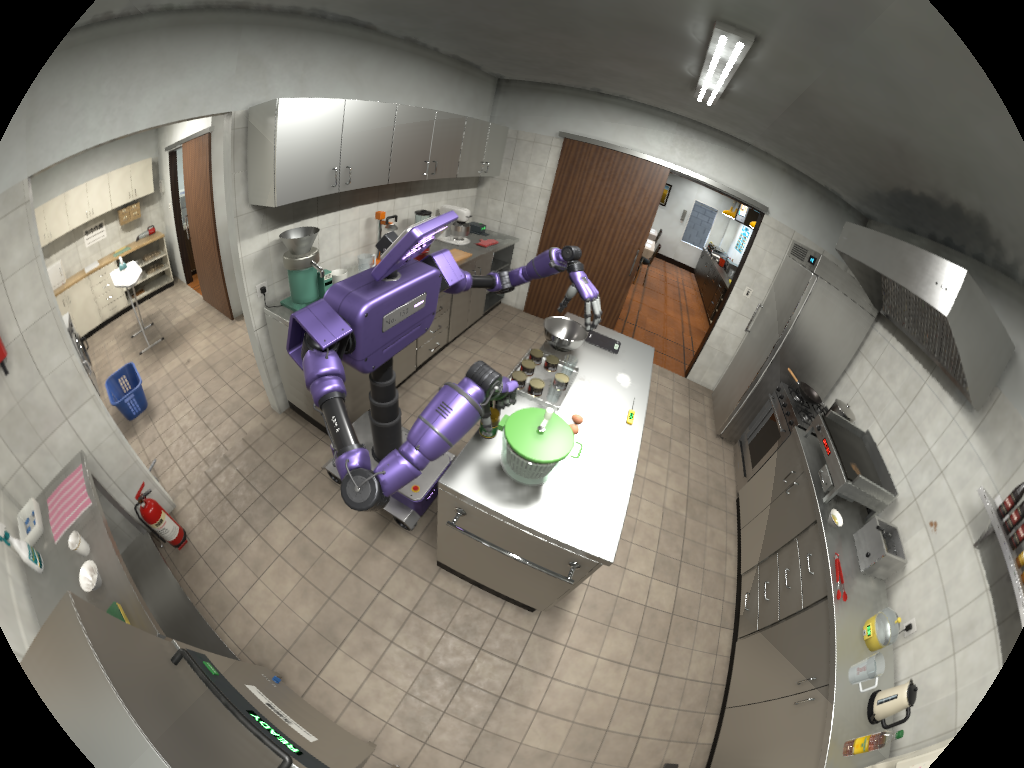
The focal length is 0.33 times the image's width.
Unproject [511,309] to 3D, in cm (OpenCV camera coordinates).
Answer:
(-0.6, -91.1, 410.9)

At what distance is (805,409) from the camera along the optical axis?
6.538 feet

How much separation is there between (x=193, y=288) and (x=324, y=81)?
13.637 ft

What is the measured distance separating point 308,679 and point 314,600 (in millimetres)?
447

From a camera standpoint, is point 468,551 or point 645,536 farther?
point 645,536

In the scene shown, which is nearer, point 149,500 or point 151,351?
point 149,500

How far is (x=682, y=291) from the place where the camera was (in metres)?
6.460

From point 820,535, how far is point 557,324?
197.3cm

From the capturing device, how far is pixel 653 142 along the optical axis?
2.511m

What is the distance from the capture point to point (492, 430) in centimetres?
128.0

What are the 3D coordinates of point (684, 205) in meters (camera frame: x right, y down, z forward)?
(4.514, -4.671, 7.304)

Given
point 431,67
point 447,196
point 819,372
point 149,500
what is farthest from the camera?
point 447,196

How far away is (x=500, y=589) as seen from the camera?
4.929ft

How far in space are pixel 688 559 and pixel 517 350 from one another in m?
2.454

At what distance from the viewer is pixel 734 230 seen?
6877 mm

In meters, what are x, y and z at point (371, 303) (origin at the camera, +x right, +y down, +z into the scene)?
(-0.460, -0.264, 1.034)

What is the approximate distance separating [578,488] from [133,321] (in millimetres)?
5711

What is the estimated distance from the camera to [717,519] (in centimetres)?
219.5

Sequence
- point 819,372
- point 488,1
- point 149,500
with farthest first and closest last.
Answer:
point 819,372, point 149,500, point 488,1

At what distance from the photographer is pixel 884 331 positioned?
60.65 inches

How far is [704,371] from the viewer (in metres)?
3.549

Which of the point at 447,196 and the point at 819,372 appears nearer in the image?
the point at 819,372

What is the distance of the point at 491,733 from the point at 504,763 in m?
0.184
